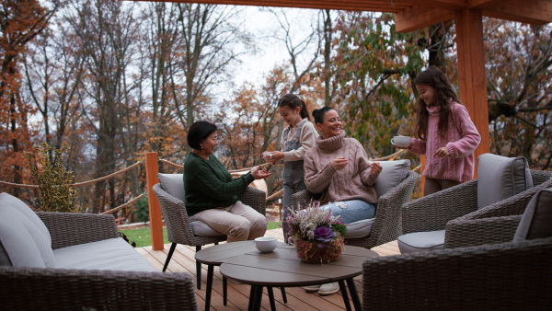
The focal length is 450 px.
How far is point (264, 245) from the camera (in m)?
2.276
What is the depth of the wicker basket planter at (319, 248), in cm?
201.8
